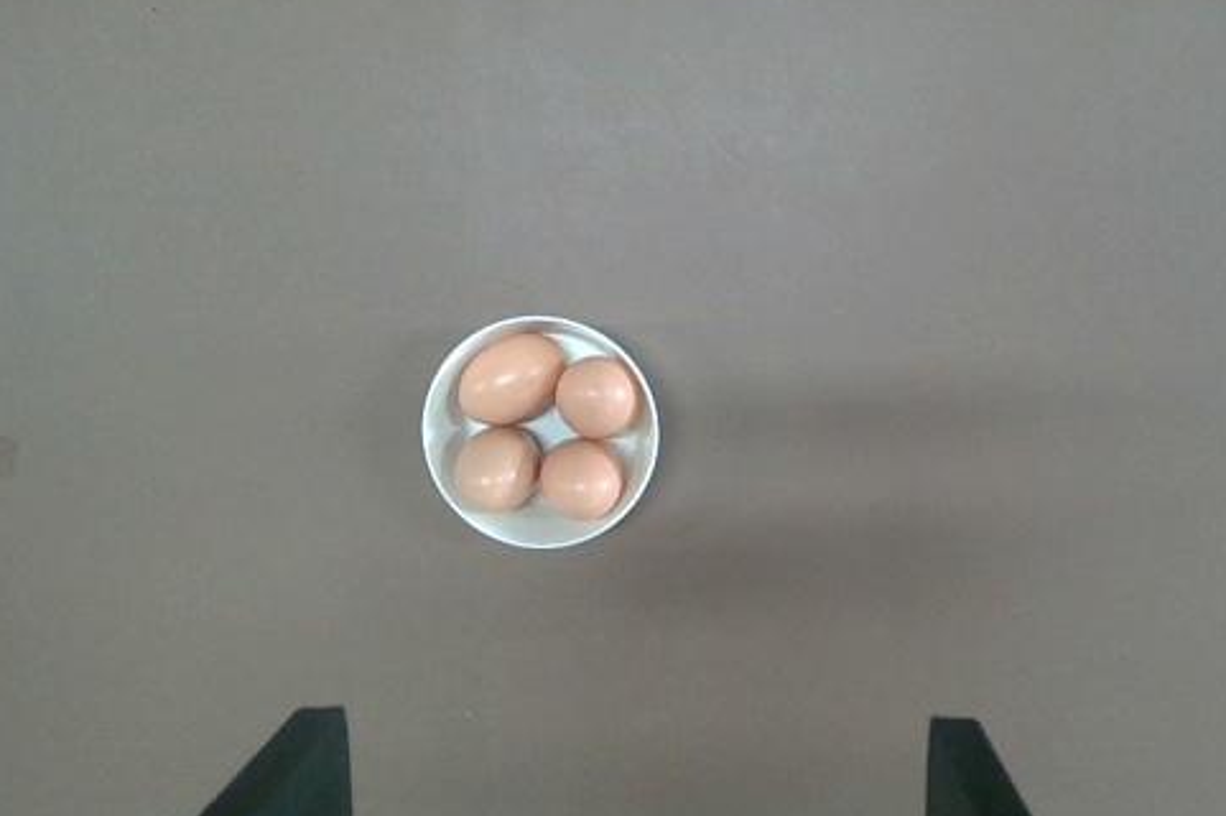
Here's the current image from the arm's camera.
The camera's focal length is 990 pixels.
width of the bowl in scene ... 12.1 cm.
camera depth of the bowl ... 51.5 cm.
estimated 3D distance, the topmost egg at <511, 381> to the bowl at <533, 526> ... 7.7 cm.
grip width for the topmost egg ... 5.6 cm.
the topmost egg z distance from camera ... 50.4 cm.
